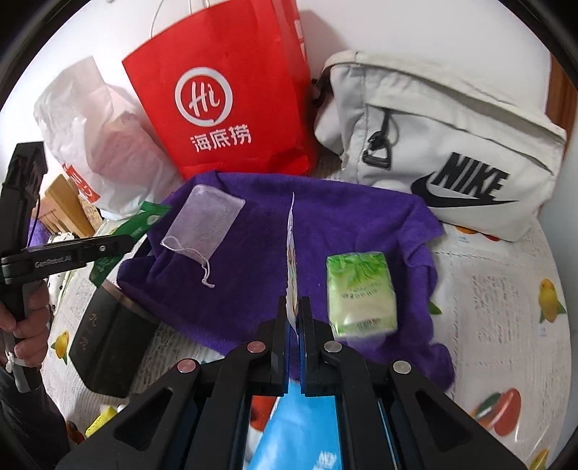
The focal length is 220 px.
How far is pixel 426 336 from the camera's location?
0.452 feet

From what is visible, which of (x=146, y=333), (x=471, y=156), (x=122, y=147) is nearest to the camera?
(x=471, y=156)

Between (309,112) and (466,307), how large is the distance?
0.300 metres

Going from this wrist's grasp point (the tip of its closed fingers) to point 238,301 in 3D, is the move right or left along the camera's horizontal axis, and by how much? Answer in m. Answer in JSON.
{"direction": "left", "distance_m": 0.057}

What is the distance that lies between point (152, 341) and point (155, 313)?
0.162 ft

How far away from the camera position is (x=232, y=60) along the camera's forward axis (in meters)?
0.175

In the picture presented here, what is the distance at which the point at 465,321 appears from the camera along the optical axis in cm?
16.2

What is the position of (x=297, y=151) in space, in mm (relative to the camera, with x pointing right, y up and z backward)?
(5, 123, -273)

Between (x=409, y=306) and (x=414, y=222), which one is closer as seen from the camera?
(x=409, y=306)

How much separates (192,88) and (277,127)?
0.125 metres

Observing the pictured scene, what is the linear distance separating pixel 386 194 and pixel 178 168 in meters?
0.332

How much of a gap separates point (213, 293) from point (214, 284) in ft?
0.034

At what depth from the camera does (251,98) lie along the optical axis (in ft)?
0.705

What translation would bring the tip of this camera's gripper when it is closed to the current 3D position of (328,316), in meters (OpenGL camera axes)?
(0.027, -0.021, -0.043)

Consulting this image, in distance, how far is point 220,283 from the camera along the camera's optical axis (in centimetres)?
23.3

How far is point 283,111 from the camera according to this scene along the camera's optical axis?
0.228m

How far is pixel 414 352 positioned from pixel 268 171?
0.908 feet

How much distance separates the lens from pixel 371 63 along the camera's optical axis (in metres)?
0.148

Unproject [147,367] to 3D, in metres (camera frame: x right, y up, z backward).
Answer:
(-0.167, -0.139, -0.186)

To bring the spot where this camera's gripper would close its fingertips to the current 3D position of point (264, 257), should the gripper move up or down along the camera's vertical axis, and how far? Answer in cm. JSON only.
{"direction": "up", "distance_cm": 2.3}

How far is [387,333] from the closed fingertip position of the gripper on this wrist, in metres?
0.082

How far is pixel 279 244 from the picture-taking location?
9.89 inches

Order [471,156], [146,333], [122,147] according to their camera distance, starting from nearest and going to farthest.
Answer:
[471,156]
[146,333]
[122,147]

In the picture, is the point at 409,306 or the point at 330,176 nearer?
the point at 409,306

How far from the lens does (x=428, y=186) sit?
199mm

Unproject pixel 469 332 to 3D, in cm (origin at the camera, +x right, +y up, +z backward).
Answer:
(17.2, -8.4, -15.4)
